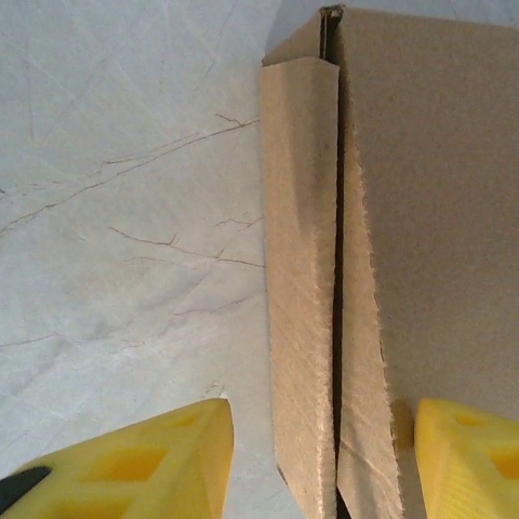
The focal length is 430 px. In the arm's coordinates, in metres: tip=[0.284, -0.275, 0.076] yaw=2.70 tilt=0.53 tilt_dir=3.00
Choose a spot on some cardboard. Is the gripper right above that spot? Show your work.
Cardboard: pixel (503, 238)
Going straight down, the gripper lands at: (239, 323)
Gap right in the image ≈ 0.060 m
Gap up in the image ≈ 0.033 m
Image right, in the arm's axes = (cos(yaw), sin(yaw)) = (cos(2.70), sin(2.70)) = (-0.904, 0.427)
Image up, in the arm's axes = (-sin(yaw), cos(yaw)) = (-0.427, -0.904)
Move = gap right × image right + gap up × image up = 0.060 × (-0.904, 0.427) + 0.033 × (-0.427, -0.904) = (-0.068, -0.004) m
Target = tip + move = (0.284, -0.275) + (-0.068, -0.004) = (0.216, -0.279) m
Length of the move = √((-0.068)² + (-0.004)²) = 0.068 m
Lined up (within 0.02 m)? 0.068 ≥ 0.02, so no
